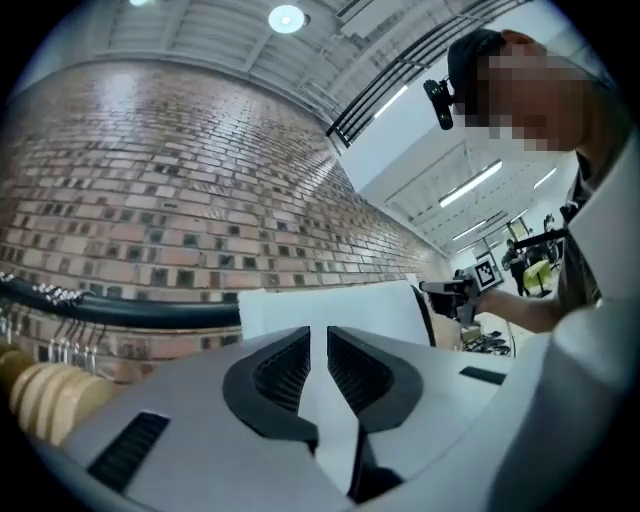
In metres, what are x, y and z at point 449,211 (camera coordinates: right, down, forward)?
(3.208, -1.048, 2.923)

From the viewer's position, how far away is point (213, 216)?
0.457m

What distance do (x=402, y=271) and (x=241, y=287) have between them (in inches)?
51.13

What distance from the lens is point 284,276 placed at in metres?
0.530

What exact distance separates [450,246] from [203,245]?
21.692 ft

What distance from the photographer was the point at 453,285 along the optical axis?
273 mm

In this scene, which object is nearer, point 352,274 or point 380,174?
point 352,274

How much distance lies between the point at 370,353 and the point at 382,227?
1.531 metres

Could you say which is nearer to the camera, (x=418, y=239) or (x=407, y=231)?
(x=407, y=231)

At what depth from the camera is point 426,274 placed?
5.993 feet

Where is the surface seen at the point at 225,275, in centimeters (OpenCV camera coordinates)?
(-27.5, 6.3, 40.7)

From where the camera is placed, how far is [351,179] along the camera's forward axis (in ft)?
4.883

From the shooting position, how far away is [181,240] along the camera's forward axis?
0.360 metres

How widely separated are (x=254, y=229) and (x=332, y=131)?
2482 millimetres

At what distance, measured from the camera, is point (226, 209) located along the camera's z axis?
19.71 inches

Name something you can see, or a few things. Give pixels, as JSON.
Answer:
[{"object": "cloth", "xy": [330, 305]}]

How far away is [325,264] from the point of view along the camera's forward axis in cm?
68.7

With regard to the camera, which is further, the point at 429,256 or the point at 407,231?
the point at 429,256
